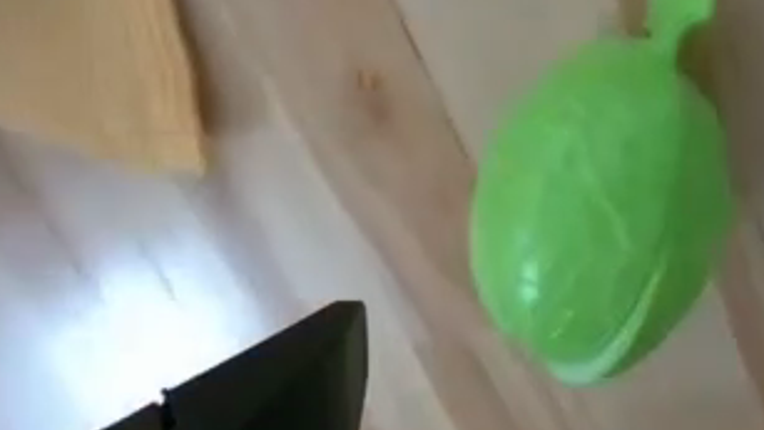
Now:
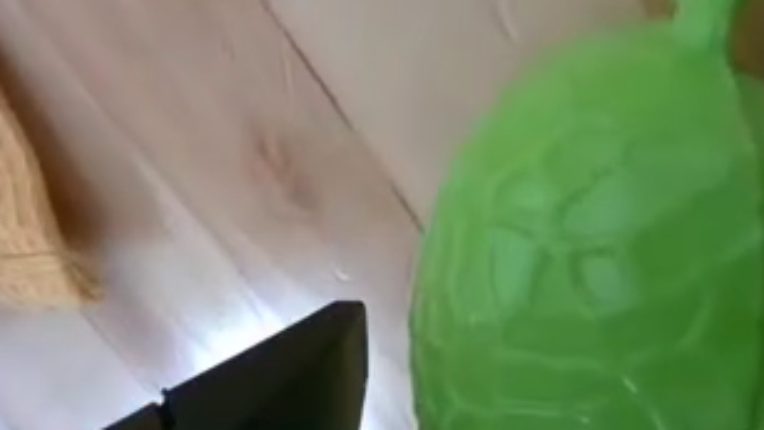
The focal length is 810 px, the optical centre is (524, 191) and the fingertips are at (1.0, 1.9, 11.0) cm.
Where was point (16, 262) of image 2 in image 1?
[165, 137]
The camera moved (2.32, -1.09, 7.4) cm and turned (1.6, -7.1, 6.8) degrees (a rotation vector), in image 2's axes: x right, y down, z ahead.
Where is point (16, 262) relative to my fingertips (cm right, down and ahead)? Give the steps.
Same point in image 1: (165, 137)
Lens distortion: small
With the camera's turn undone = (165, 137) rotated by (-1.6, 7.1, -6.8) degrees = (277, 197)
Disparity in x = 277 - 16 = 261 px
Pixels from centre = 277 - 524 = -247 px
Depth = (focal length * move right - pixels from centre * move ahead) / disparity = (810 * 2.32 - (-247) * 7.4) / 261 = (1879.2 - (-1827.8)) / 261 = 3707 / 261 = 14.2 cm
Right of the camera = (x - centre x) * depth / focal length = (16 - 524) * 14.2 / 810 = -8.9 cm
Down from the camera = (y - centre y) * depth / focal length = (262 - 191) * 14.2 / 810 = 1.2 cm
From the fingertips = (right, down, depth) - fingertips = (-8.9, 1.2, 14.2) - (1.0, 1.9, 11.0) = (-9.9, -0.7, 3.2) cm
Is that point where the fingertips would close? no
